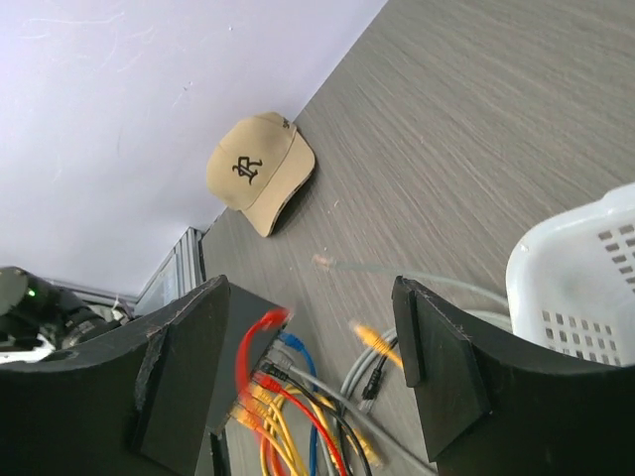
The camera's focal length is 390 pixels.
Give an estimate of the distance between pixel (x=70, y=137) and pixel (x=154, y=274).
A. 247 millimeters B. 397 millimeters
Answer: B
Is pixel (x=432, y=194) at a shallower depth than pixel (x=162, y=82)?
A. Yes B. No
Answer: A
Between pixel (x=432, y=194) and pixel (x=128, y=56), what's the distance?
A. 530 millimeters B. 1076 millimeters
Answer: A
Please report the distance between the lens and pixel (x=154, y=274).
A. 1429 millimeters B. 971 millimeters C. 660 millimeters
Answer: B
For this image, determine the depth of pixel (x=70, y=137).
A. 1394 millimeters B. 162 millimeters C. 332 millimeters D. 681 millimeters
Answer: D
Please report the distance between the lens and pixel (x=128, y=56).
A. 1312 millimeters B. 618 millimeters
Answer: B
